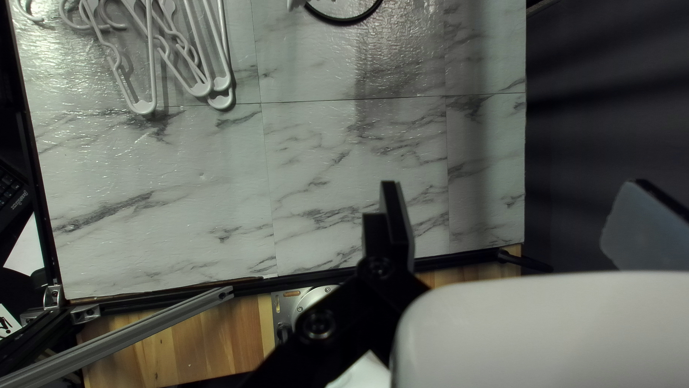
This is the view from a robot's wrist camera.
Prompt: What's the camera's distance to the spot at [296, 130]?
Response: 60.6 centimetres

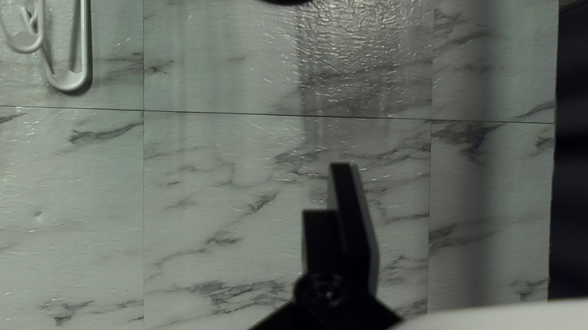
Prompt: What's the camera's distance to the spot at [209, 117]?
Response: 56.5 centimetres

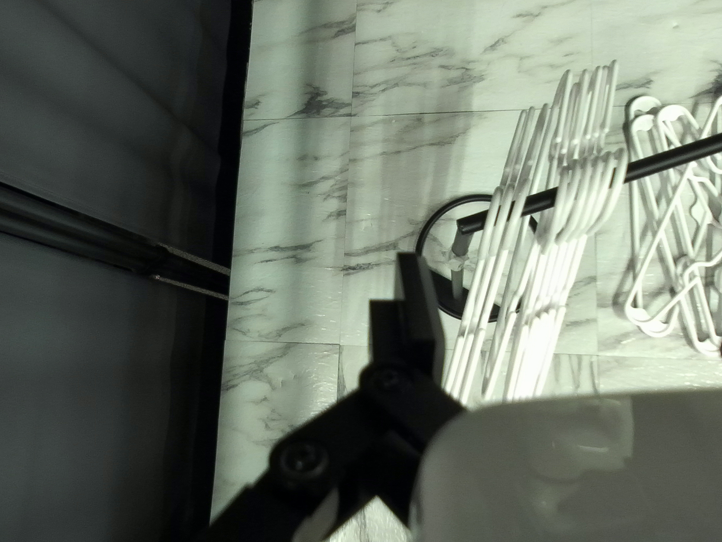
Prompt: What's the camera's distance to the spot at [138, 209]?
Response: 72.3 centimetres

